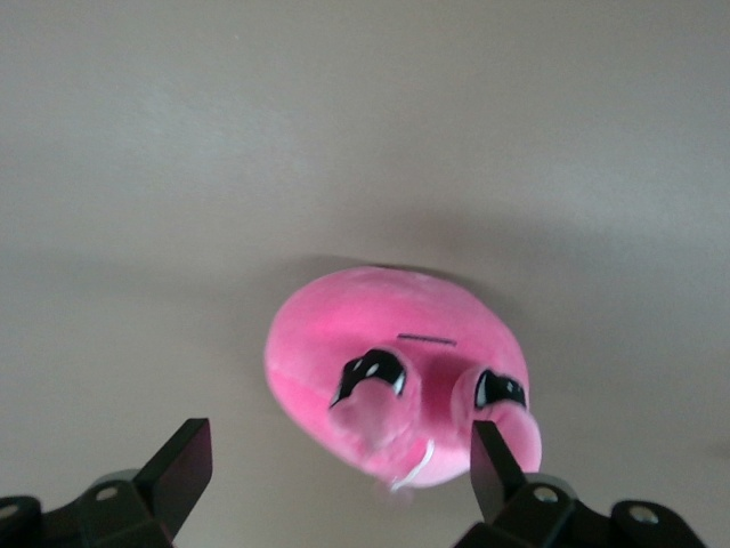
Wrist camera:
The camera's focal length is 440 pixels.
Of the pair the toy at [394, 354] and point [538, 413], the one farther out is point [538, 413].
Between point [49, 47] and point [71, 352], the nearer to the camera turns out to be point [49, 47].
Relative to the camera, point [370, 372] sits at a depth of 9 inches.
Seen from the camera, of point [590, 81] and point [74, 484] the further one is point [74, 484].
The estimated depth of point [58, 444] from the camera is 16 inches.
